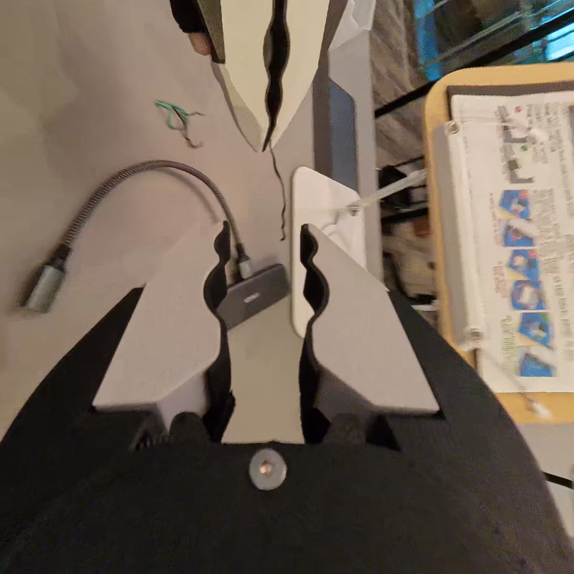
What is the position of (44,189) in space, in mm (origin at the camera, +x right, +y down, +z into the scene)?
(-170, -69, 197)

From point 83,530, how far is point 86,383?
29 millimetres

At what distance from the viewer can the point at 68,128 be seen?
0.680ft

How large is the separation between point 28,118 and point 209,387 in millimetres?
244

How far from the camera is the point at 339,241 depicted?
0.44 meters

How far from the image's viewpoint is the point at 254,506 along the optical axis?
4.9cm

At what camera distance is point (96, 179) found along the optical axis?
22.1cm

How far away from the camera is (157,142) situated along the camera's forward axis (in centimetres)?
25.7

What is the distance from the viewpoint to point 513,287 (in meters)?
0.29

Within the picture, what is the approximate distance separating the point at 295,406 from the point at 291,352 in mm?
62

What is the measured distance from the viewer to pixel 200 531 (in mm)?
46

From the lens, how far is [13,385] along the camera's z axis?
0.610ft

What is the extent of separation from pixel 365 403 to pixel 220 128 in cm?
32.2

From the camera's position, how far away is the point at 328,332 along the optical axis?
82mm

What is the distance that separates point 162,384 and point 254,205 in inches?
11.62

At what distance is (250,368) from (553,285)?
0.29 metres

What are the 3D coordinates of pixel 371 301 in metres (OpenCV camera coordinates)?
(0.024, 0.003, 0.092)

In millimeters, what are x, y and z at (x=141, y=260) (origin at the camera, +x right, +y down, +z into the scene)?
(-122, -23, 245)
